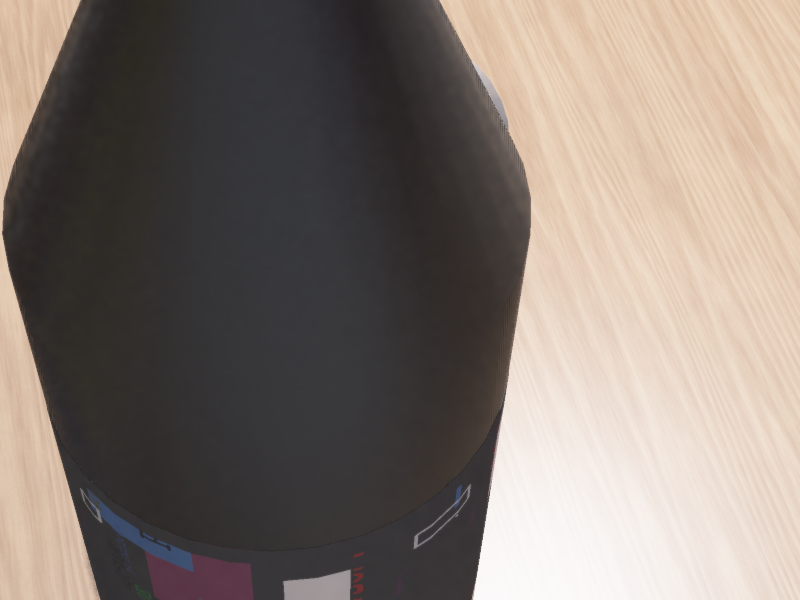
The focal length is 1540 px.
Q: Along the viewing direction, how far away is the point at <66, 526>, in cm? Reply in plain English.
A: The camera is 39.8 cm from the point at <66, 526>.
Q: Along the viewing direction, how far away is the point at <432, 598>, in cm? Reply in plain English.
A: The camera is 26.7 cm from the point at <432, 598>.
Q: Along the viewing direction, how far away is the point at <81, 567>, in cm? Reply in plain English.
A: The camera is 39.1 cm from the point at <81, 567>.
